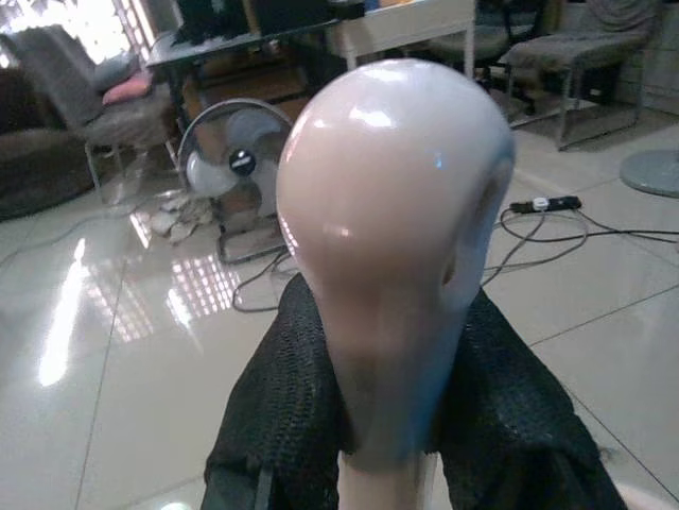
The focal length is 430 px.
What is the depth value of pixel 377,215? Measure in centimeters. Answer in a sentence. In camera coordinates, pixel 377,215 has a depth of 6.6cm.
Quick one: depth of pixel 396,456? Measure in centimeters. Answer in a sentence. Pixel 396,456 is at a depth of 7.2cm.
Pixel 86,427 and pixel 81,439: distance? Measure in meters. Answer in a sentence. As the crow flies, pixel 86,427 to pixel 81,439 is 0.027m.
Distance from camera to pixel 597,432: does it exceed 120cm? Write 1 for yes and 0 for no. 0
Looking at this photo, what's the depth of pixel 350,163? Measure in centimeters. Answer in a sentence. Pixel 350,163 has a depth from the camera of 6.6cm.
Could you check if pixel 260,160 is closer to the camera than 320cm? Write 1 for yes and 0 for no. 1
